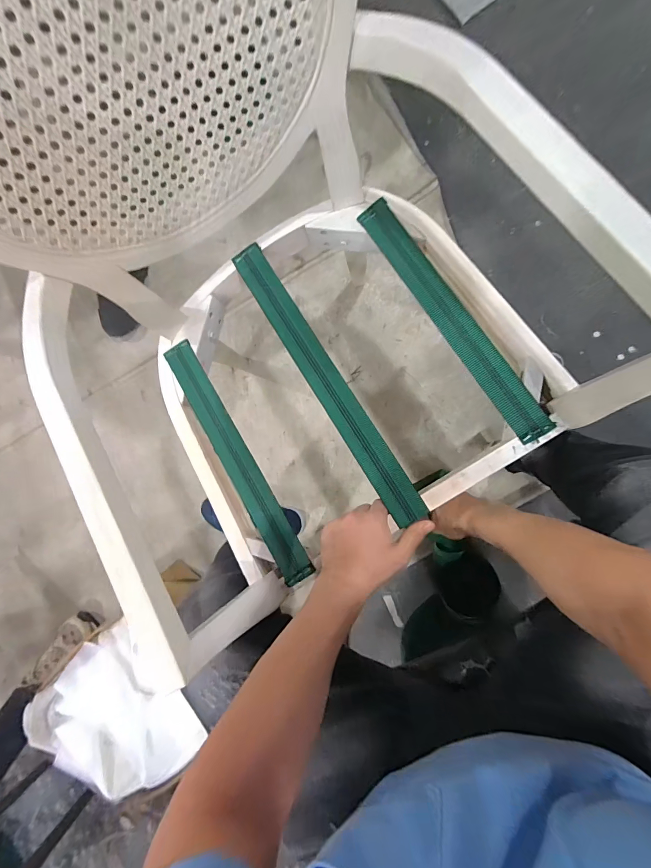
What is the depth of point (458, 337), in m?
0.483
